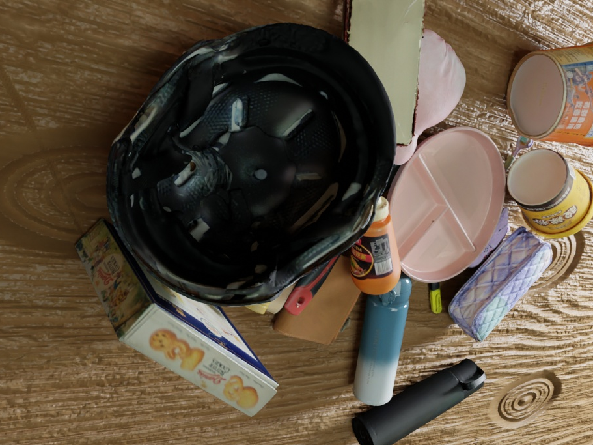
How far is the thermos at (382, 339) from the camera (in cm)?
89.3
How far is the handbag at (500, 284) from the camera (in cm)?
99.3
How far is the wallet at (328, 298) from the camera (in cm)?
81.7
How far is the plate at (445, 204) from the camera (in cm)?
85.3
